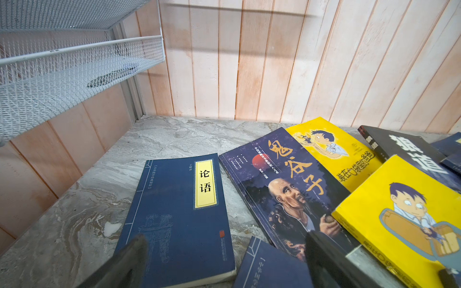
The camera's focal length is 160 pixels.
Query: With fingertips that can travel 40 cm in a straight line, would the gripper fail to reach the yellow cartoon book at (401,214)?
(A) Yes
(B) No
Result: B
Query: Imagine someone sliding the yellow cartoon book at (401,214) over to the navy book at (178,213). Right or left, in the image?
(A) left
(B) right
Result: A
